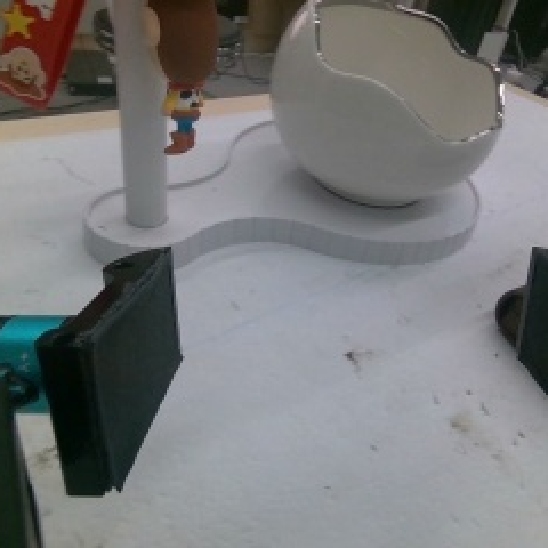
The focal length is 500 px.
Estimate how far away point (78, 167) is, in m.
0.301
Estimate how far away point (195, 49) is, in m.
0.173
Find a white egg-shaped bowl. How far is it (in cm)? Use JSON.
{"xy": [389, 101], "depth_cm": 23.2}
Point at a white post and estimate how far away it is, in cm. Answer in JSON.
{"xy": [142, 85], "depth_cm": 20.3}
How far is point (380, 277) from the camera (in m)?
0.268
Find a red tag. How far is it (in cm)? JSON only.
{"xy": [28, 69], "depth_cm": 17.5}
